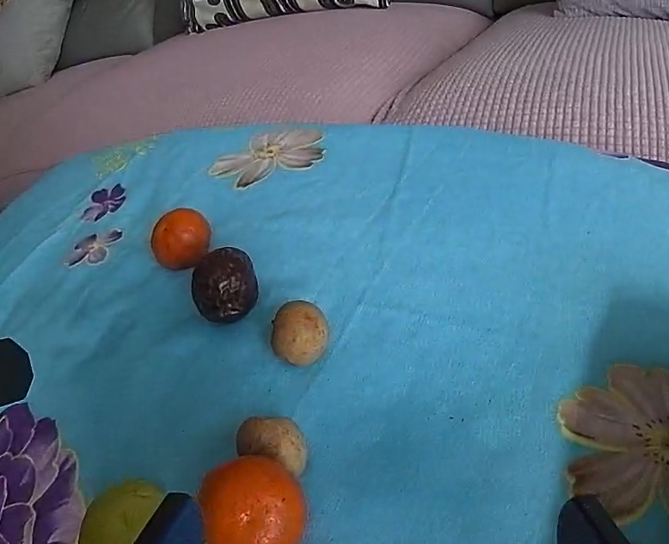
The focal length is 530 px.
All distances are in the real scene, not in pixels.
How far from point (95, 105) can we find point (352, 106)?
0.423m

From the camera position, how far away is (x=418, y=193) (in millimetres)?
291

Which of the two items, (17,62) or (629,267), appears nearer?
(629,267)

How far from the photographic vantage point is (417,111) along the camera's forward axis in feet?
1.451

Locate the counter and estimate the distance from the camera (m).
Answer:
[449, 318], 0.217 m

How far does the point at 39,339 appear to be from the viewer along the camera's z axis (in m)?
0.275

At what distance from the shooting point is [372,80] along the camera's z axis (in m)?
0.535

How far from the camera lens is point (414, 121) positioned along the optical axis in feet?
1.426

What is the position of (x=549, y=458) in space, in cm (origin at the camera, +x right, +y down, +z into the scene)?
(7.1, 6.1, 15.7)

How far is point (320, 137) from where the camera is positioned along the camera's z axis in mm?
375

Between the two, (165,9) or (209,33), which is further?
(165,9)

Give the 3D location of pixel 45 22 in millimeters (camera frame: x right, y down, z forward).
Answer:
(-766, -690, 1139)

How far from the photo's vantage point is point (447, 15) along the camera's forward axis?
755mm

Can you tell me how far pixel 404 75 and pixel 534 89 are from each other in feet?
0.672

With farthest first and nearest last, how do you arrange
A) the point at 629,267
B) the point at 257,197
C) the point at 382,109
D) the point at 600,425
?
the point at 382,109, the point at 257,197, the point at 629,267, the point at 600,425

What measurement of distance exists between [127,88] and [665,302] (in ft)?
2.364

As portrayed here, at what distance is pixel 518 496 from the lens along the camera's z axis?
0.489ft

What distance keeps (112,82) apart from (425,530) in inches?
32.30
